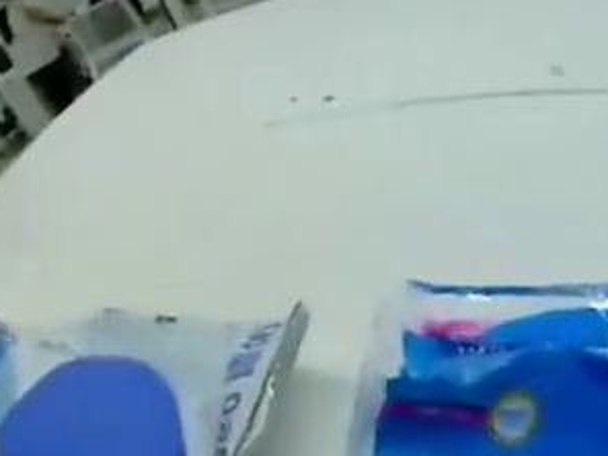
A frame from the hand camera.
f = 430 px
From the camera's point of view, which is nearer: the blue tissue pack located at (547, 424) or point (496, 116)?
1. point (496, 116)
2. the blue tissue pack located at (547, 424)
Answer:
2.
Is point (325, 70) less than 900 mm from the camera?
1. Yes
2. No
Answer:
1.
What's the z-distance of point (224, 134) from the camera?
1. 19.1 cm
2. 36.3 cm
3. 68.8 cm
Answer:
2.
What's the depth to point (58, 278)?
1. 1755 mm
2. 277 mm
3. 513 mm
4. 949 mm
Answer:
2.
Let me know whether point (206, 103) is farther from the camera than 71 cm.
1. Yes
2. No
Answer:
2.
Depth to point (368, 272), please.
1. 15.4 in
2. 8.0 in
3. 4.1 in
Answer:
2.
